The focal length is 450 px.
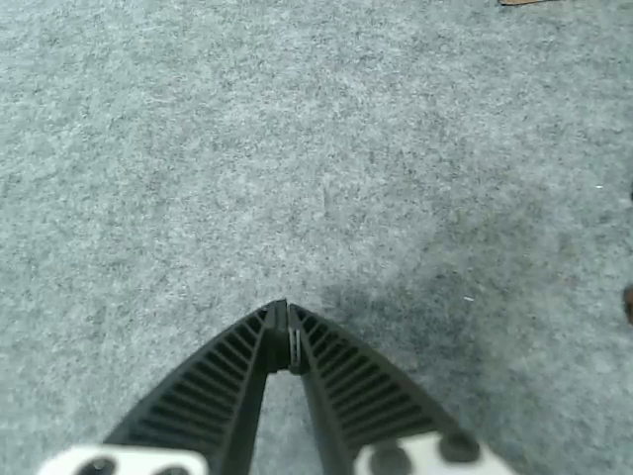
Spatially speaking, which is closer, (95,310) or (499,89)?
(95,310)

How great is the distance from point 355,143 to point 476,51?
8.3cm

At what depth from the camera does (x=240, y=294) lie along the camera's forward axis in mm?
183

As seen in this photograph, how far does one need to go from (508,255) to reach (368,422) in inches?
4.88

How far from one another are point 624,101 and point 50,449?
0.284m

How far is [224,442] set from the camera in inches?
3.02

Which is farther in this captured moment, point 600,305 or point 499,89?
point 499,89

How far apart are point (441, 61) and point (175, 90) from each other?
0.138 meters

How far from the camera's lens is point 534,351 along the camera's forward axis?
165 millimetres

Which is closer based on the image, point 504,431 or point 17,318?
point 504,431

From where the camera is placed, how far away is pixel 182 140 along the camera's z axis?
21.9 centimetres

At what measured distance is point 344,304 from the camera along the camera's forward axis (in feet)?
0.585

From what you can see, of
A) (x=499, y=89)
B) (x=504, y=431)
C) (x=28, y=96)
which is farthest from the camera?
(x=28, y=96)

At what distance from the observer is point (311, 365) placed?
10.0 cm

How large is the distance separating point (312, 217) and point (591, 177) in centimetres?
12.2

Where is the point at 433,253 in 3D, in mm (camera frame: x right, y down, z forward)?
(49, 7, 184)

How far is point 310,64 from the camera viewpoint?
0.769 ft

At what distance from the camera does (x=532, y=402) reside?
0.519 feet

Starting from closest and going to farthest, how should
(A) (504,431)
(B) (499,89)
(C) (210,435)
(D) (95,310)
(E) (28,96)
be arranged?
(C) (210,435), (A) (504,431), (D) (95,310), (B) (499,89), (E) (28,96)

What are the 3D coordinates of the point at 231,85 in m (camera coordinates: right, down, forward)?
(-0.043, -0.079, 0.232)

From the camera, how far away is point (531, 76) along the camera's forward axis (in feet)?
0.718

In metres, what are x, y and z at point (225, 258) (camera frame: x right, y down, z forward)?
(-0.038, 0.009, 0.191)

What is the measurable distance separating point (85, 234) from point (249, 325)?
4.75 inches
